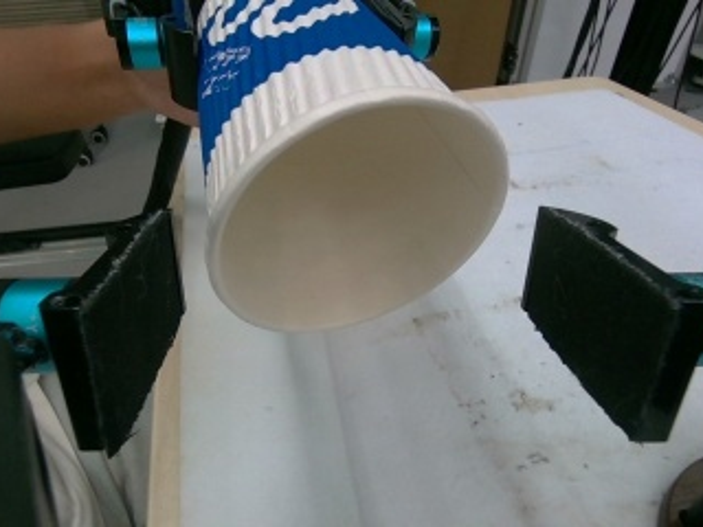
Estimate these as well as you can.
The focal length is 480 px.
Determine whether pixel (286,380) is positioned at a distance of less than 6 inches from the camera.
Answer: no
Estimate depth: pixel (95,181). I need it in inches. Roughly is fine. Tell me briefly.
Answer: 71 inches or so.
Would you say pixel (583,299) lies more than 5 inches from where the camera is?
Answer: no
